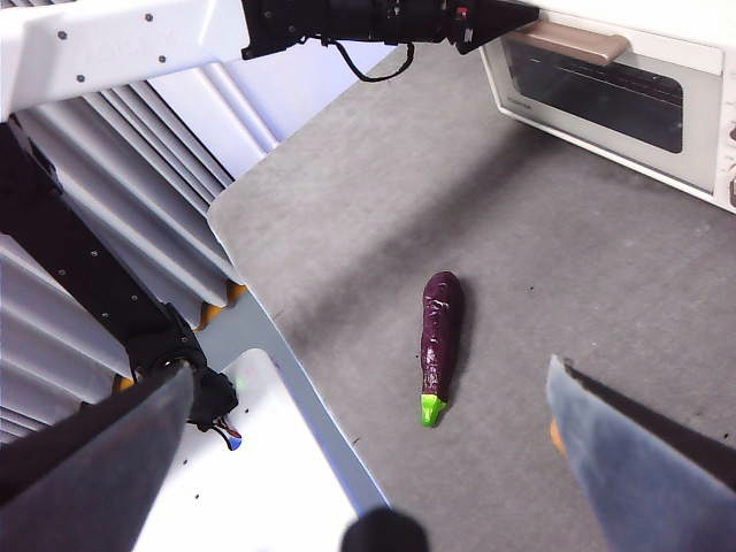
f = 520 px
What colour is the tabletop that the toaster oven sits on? The tabletop is grey.
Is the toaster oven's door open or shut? The toaster oven's door is shut.
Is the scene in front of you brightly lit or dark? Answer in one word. Bright
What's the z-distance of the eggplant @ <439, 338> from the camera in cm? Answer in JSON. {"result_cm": 53.0}
